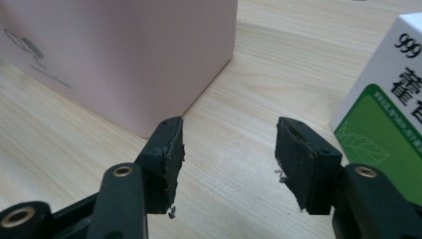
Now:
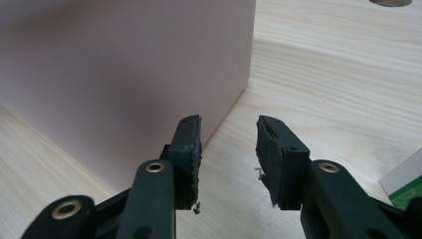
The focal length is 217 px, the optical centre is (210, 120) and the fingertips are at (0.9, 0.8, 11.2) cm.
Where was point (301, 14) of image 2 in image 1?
[281, 3]
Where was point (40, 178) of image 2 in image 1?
[60, 124]
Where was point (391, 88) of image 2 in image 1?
[347, 61]
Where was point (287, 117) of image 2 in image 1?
[264, 80]
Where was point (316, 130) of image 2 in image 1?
[285, 90]
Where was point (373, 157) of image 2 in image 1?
[326, 108]
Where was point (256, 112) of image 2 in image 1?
[239, 77]
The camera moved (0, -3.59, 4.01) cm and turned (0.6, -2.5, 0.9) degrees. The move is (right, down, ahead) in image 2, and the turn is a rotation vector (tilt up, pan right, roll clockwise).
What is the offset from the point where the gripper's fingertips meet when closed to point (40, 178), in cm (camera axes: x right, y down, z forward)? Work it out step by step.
Match in image 1: (60, 124)
Lens distortion: small
Without the rotation = (60, 124) rotated by (-0.6, 2.5, -0.9) degrees = (74, 128)
Shift in y = 128 - 178 = -50 px
Pixels from centre = 128 - 120 = 8 px
Depth = (focal length * move down - pixels from centre * move ahead) / shift = (217 * (-3.59) - 8 * 4.01) / (-50) = (-779.03 - 32.08) / (-50) = -811.11 / (-50) = 16.2 cm
Right of the camera = (x - centre x) * depth / focal length = (40 - 210) * 16.2 / 217 = -12.7 cm
Down from the camera = (y - centre y) * depth / focal length = (178 - 120) * 16.2 / 217 = 4.3 cm
Offset = (right, down, depth) - fingertips = (-12.7, 4.3, 16.2) - (0.9, 0.8, 11.2) = (-13.6, 3.5, 5.0) cm
Between the fingers? no
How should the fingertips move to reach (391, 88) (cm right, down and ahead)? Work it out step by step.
Match in image 1: (347, 61)
Lens distortion: small
Without the rotation = (347, 61) rotated by (-0.6, 2.5, -0.9) degrees = (359, 59)
Shift in x = 359 - 391 = -32 px
Pixels from centre = 359 - 210 = 149 px
Depth = (focal length * move right - pixels from centre * move ahead) / shift = (217 * 0 - 149 * 4.01) / (-32) = (0 - 597.49) / (-32) = -597.49 / (-32) = 18.7 cm
Right of the camera ≈ 15.9 cm
Down from the camera ≈ -2.8 cm
Offset = (right, down, depth) - fingertips = (15.9, -2.8, 18.7) - (0.9, 0.8, 11.2) = (15.0, -3.6, 7.5) cm
Between the fingers? no
